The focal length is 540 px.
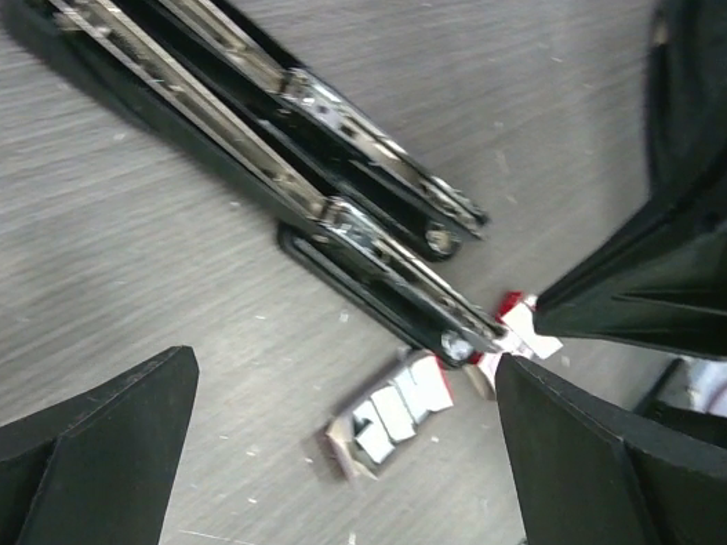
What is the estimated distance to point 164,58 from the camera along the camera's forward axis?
19.5 cm

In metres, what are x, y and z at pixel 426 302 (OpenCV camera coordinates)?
(0.033, 0.016, 0.281)

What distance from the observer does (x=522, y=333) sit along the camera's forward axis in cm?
36.2

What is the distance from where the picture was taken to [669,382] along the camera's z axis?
1.788 feet

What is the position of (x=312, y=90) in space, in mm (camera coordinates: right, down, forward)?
(-22, -78, 237)

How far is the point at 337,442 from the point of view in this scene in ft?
0.89

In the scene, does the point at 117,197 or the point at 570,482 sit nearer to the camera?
the point at 570,482

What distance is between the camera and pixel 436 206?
0.28 m

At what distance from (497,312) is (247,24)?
0.789 feet

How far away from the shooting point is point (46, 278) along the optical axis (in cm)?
19.2

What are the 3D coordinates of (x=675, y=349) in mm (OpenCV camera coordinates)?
(133, 33, 230)

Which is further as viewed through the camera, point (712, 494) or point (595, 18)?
point (595, 18)

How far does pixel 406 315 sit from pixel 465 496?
0.14m

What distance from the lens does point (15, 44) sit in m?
0.19

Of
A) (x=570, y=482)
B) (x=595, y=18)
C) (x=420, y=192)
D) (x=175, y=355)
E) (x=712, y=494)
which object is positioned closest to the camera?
(x=712, y=494)

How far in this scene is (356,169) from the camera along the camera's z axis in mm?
262

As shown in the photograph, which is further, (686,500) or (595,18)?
(595,18)

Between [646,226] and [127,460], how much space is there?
20.9 cm

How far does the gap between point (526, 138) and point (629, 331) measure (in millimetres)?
197

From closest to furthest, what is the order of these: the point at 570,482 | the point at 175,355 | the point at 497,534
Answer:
the point at 570,482 < the point at 175,355 < the point at 497,534

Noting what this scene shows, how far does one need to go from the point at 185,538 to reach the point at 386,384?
0.12 m

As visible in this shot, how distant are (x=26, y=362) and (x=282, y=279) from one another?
0.365 ft

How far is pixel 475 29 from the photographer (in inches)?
13.91
